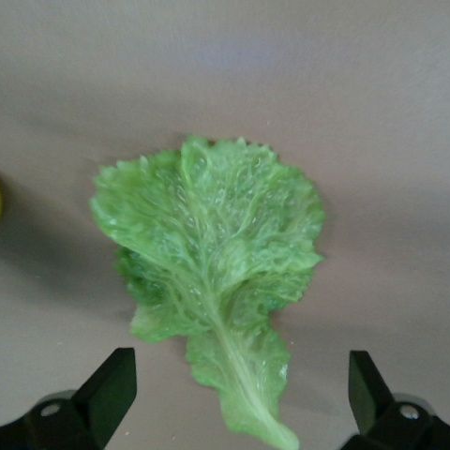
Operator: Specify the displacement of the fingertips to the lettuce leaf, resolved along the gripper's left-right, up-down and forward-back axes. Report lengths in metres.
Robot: Left: 0.016 m, up: 0.059 m, forward: 0.019 m.
